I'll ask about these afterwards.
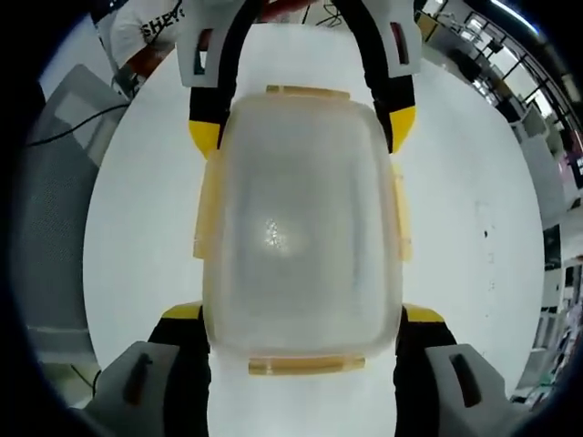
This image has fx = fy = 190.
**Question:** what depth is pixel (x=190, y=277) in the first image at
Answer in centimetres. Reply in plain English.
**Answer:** About 14.9 cm.

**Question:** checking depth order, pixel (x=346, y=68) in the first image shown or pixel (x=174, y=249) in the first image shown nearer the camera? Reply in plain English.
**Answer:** It's pixel (x=174, y=249) in the first image shown.

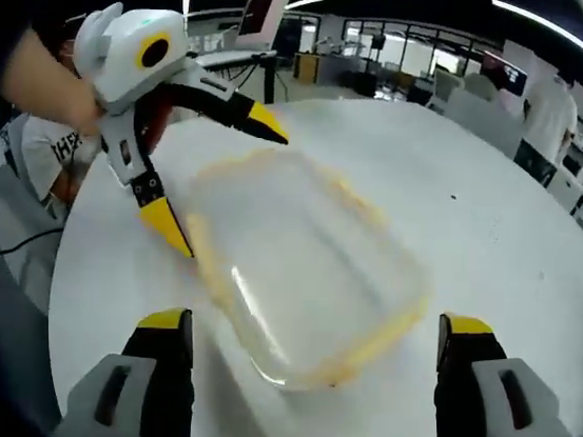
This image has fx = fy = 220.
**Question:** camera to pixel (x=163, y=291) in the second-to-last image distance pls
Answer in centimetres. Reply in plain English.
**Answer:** Roughly 14.2 cm.

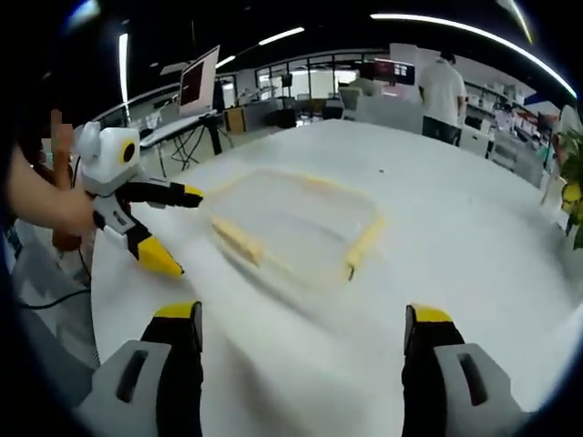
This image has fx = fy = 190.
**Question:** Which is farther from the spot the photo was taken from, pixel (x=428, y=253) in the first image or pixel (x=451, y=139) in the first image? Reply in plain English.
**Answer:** Pixel (x=451, y=139) in the first image is the farther one.

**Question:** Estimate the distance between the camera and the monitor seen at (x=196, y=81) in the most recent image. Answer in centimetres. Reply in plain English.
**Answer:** About 50.3 cm.

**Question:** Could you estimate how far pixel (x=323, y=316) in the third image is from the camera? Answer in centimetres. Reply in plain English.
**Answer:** Roughly 15.9 cm from the viewpoint.

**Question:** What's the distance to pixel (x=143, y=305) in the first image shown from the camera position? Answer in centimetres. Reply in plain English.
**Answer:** Roughly 13.5 cm.

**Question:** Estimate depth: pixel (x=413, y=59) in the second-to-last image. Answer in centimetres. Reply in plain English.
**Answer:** It's about 357.6 cm away.

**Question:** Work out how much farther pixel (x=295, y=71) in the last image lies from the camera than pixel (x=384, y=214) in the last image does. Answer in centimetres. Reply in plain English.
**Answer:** Pixel (x=295, y=71) in the last image is farther by 402.1 cm.

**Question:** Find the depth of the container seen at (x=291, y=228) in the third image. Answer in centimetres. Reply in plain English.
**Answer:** Looks like 25.9 cm.

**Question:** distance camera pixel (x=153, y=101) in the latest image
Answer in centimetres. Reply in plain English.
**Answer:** 345.4 cm, roughly.

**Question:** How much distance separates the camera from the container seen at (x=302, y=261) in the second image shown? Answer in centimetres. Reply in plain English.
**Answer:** Close to 20.1 cm.

